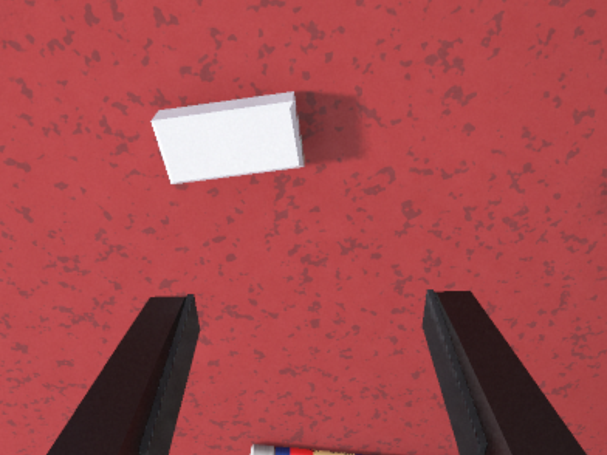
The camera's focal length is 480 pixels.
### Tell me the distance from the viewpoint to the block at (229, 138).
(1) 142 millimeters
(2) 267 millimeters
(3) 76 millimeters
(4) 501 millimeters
1

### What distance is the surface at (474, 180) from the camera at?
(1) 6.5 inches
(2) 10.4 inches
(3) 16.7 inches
1

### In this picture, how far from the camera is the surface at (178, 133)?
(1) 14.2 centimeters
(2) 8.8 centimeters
1

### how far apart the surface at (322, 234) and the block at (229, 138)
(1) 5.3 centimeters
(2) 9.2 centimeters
1

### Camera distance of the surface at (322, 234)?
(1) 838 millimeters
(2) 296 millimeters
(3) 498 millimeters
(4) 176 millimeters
4

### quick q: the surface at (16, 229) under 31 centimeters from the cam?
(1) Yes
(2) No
1

